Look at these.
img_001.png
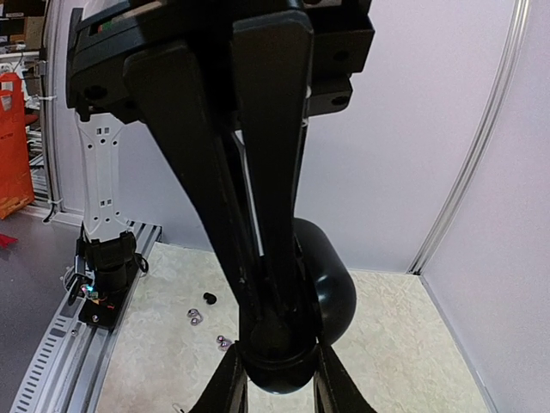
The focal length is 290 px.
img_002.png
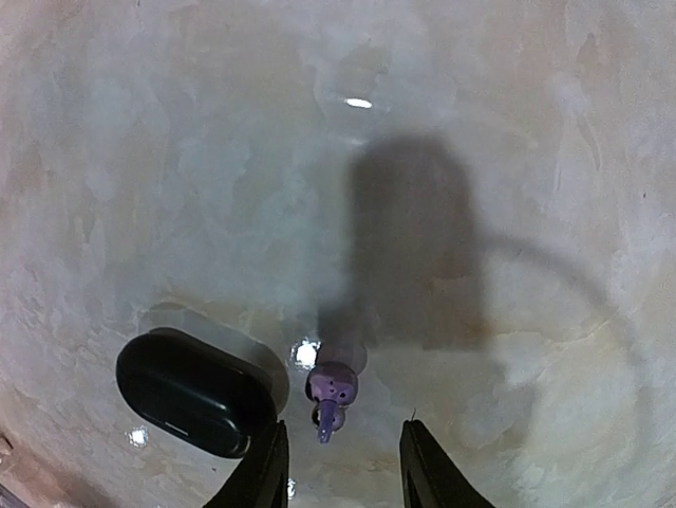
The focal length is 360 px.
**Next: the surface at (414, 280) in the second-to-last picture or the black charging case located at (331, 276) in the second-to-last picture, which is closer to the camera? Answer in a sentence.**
That would be the black charging case located at (331, 276) in the second-to-last picture.

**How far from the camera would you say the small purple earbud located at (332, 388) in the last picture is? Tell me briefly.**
About 11.4cm.

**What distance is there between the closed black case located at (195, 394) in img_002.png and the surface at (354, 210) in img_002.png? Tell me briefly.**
About 8.2cm.

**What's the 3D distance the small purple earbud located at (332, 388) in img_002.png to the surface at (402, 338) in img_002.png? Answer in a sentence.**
That's roughly 2.9cm.

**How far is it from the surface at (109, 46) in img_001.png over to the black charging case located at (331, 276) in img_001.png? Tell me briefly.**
About 8.8cm, straight-line.

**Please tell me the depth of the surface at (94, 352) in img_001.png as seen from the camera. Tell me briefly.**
Estimated at 36.3cm.

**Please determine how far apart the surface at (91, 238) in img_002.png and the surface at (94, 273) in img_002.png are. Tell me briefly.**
Around 1.5cm.

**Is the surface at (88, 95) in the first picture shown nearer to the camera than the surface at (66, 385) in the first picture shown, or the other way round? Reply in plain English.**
Looks like the surface at (88, 95) in the first picture shown.

